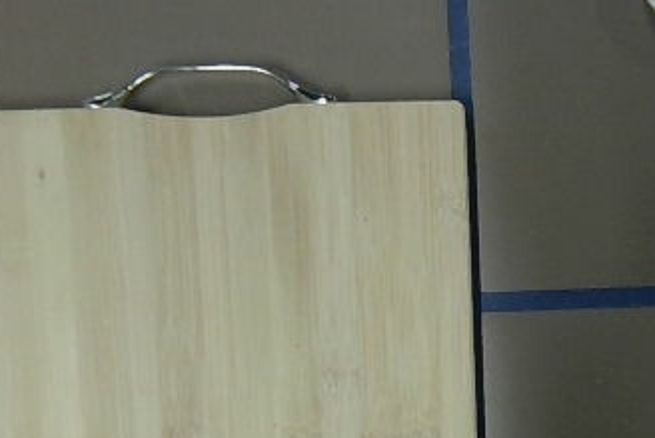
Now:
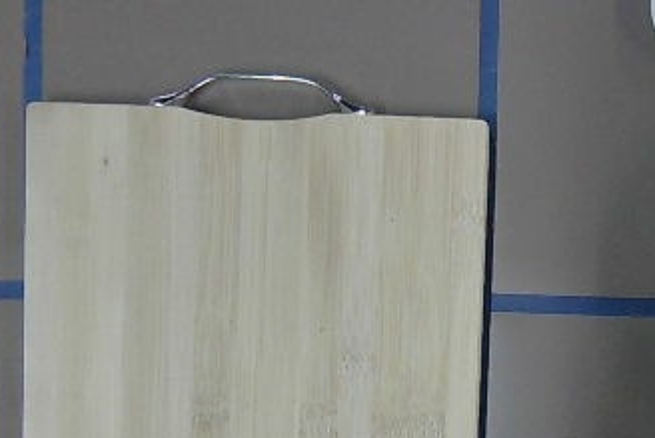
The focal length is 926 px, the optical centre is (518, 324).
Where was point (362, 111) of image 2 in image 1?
[323, 99]
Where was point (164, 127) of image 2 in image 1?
[103, 130]
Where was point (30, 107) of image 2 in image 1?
out of view
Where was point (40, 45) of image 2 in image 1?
out of view
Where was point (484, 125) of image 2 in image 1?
[459, 106]
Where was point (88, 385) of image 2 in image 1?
[44, 425]
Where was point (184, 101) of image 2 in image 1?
[123, 100]
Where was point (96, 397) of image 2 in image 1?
[54, 437]
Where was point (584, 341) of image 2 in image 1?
[585, 336]
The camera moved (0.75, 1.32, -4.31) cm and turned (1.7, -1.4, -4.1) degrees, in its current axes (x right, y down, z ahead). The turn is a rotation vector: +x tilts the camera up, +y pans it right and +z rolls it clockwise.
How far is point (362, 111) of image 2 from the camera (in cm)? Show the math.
Same point in image 1: (323, 99)
Lens distortion: small
Corrected for the turn = (323, 99) rotated by (-1.7, 1.4, 4.1) degrees = (363, 116)
Disparity in y = 116 - 111 = 5 px, too small to triangulate
Estimated depth: about 48.5 cm
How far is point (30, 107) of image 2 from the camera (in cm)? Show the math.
Same point in image 1: out of view, so can't triangulate
Estimated depth: about 48.6 cm
